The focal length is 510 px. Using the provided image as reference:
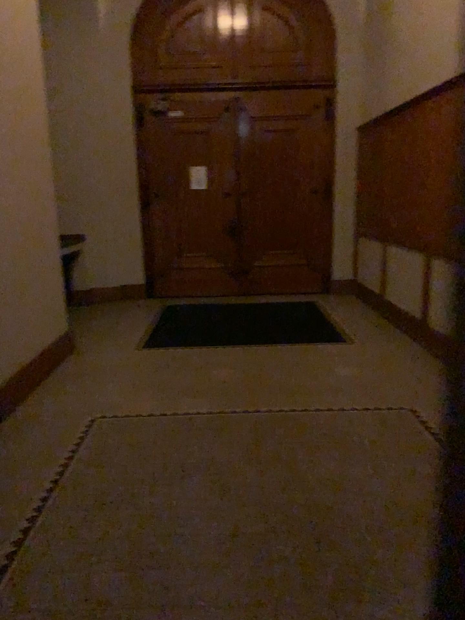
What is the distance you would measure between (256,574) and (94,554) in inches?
26.1

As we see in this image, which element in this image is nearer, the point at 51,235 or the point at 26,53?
the point at 26,53

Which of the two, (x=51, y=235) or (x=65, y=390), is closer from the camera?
(x=65, y=390)

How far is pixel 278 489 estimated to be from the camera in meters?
2.52

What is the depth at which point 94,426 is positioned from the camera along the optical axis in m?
3.25

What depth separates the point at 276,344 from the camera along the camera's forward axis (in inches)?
194

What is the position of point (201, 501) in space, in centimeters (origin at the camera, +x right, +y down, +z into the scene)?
(-14, 94, 243)

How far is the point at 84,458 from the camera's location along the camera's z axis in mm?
2861

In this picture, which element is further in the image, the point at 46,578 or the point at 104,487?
the point at 104,487

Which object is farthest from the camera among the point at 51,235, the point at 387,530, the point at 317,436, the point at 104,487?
the point at 51,235

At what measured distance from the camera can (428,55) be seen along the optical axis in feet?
14.1

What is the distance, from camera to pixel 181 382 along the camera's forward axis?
13.1 ft

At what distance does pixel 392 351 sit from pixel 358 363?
0.49 m

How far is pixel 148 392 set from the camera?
12.5 feet

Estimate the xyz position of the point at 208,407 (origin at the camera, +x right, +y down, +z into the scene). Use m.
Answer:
(-0.16, 0.71, 3.52)

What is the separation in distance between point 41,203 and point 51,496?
9.44 ft

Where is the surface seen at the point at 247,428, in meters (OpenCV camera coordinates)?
(0.10, 0.77, 3.17)

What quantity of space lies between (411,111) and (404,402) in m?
2.64

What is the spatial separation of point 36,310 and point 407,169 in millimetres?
3512

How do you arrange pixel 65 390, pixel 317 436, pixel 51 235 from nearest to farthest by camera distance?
1. pixel 317 436
2. pixel 65 390
3. pixel 51 235

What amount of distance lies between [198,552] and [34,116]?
388cm

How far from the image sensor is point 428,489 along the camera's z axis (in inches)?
97.6

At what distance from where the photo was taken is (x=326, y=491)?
248 centimetres
